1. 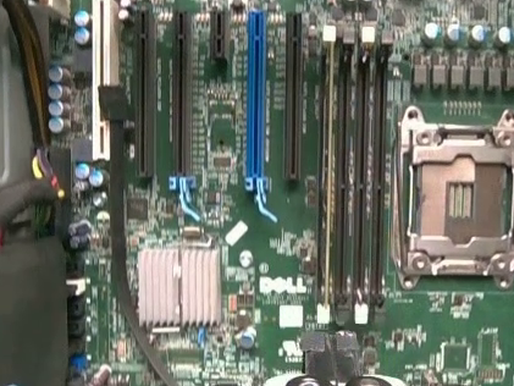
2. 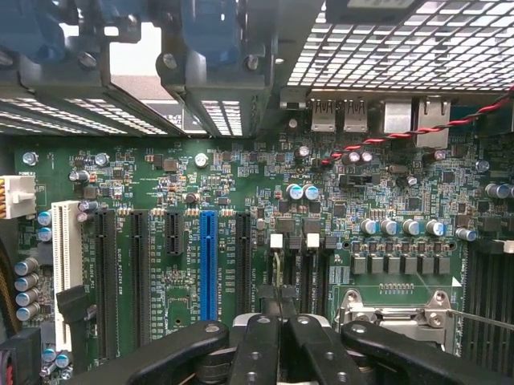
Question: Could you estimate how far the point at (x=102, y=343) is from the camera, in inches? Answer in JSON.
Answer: {"result_in": 7.3}

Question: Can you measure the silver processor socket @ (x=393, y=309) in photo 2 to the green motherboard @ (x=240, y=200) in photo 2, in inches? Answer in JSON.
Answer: {"result_in": 4.5}

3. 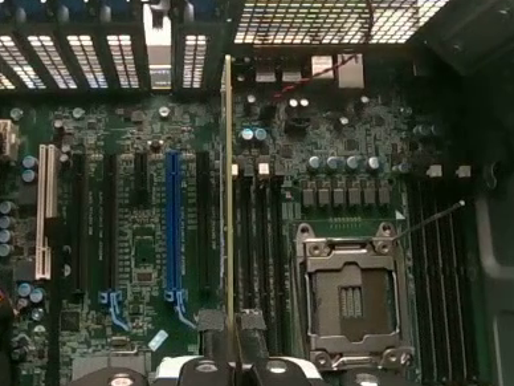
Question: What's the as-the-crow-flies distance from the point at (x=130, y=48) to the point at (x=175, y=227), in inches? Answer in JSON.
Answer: {"result_in": 4.7}

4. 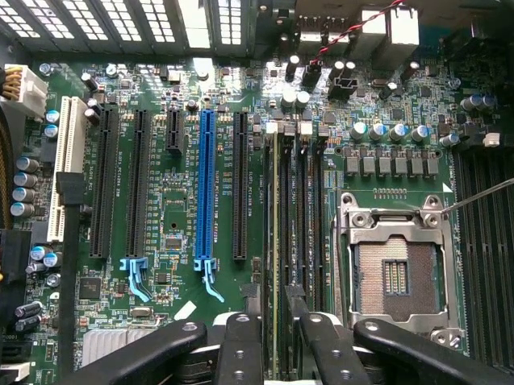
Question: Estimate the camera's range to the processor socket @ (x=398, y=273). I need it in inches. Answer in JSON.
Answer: {"result_in": 7.6}

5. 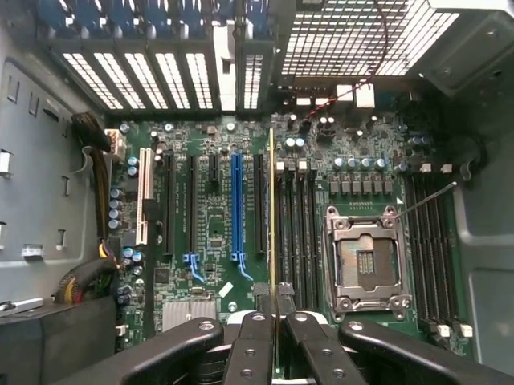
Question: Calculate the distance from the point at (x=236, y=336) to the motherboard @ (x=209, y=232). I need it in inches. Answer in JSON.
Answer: {"result_in": 7.4}

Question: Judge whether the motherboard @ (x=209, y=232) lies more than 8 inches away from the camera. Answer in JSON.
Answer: {"result": true}

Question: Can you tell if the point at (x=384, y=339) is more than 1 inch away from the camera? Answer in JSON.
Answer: {"result": true}

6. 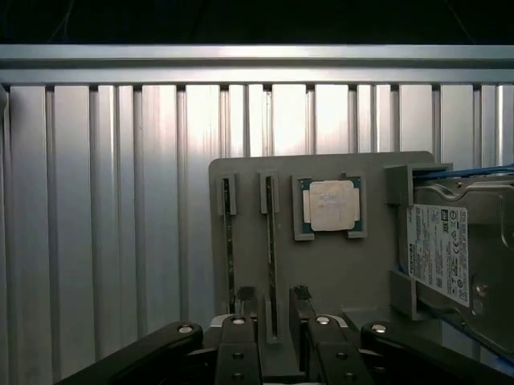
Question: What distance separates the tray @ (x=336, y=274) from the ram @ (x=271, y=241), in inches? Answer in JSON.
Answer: {"result_in": 2.8}

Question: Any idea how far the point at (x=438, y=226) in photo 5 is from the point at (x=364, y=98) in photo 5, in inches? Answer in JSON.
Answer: {"result_in": 5.5}

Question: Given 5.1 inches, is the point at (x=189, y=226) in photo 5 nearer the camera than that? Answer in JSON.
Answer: {"result": false}

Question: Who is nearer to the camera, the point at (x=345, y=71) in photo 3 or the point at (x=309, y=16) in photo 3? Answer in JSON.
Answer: {"result": "point at (x=309, y=16) in photo 3"}

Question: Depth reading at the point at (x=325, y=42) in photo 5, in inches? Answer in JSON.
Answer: {"result_in": 9.2}

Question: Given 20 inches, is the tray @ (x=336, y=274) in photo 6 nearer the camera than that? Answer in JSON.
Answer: {"result": true}

